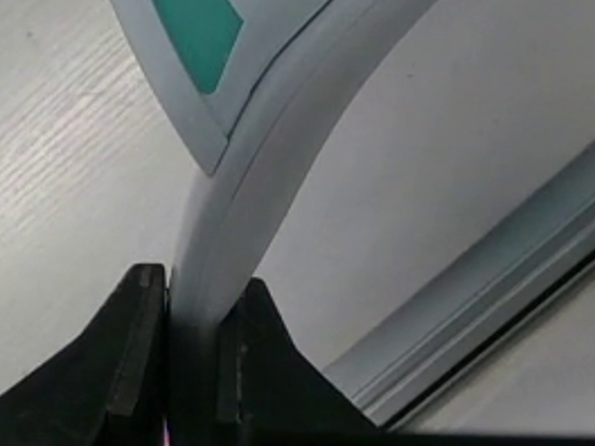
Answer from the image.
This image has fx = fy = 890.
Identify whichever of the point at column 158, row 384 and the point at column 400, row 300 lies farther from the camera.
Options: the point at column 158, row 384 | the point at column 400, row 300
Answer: the point at column 400, row 300
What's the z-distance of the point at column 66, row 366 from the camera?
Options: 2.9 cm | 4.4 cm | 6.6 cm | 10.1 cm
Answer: 10.1 cm
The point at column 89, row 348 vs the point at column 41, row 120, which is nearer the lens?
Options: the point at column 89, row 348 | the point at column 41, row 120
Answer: the point at column 89, row 348
